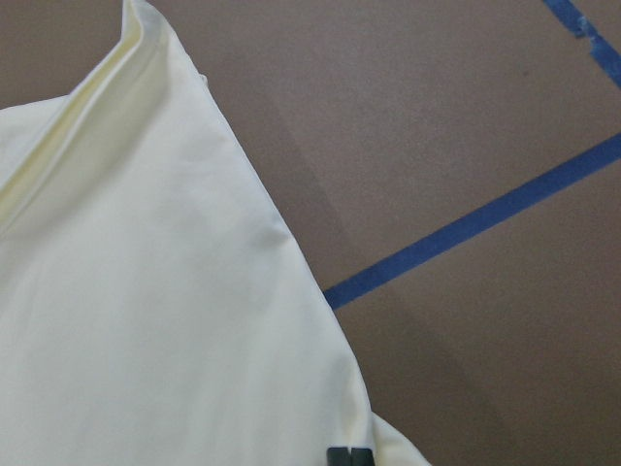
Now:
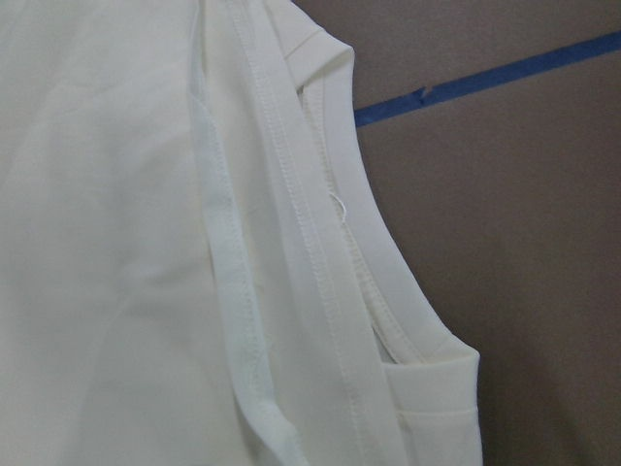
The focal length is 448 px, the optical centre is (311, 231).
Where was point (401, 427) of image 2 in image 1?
out of view
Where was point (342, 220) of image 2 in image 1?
out of view
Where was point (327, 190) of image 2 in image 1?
out of view
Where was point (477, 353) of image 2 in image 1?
out of view
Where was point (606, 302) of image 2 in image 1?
out of view
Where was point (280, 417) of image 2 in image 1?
out of view
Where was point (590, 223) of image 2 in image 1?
out of view
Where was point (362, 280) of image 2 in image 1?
out of view
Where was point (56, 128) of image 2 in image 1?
out of view
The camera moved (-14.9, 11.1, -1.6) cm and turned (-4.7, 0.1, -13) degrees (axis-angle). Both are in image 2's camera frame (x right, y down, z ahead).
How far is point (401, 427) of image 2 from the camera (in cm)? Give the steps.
Same point in image 1: out of view, so can't triangulate
Depth by eye ≈ 19.7 cm
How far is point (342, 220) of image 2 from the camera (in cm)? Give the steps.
Same point in image 1: out of view, so can't triangulate
Depth by eye ≈ 22.5 cm
